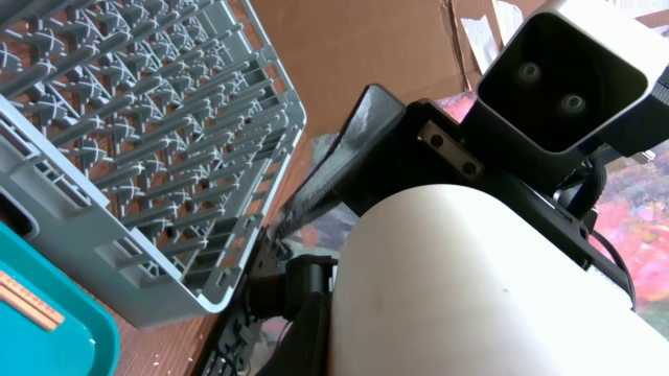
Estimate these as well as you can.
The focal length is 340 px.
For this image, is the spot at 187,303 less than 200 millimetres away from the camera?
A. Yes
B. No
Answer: B
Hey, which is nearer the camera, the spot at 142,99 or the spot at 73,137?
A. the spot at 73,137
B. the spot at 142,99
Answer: A
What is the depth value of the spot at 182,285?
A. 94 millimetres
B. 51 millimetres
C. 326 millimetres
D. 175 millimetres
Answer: C
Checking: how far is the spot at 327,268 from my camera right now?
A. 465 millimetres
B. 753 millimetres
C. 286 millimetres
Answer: A
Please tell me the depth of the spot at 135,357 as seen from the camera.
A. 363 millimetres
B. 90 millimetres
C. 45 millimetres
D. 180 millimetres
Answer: A
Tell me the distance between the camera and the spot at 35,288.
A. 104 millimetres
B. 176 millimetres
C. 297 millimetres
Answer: C
